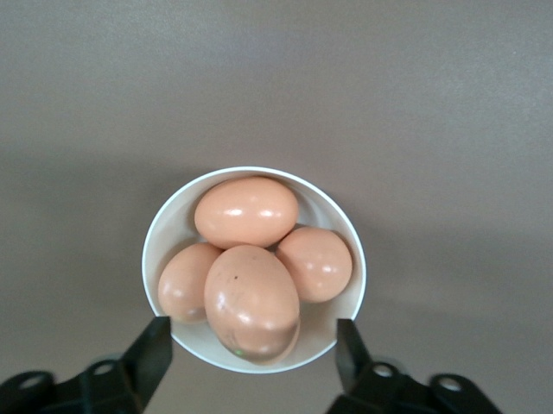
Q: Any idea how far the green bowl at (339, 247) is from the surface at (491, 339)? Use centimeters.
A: no green bowl in view
Q: whether the surface at (126, 370) is farther from the viewer than the egg at (251, 301)
A: no
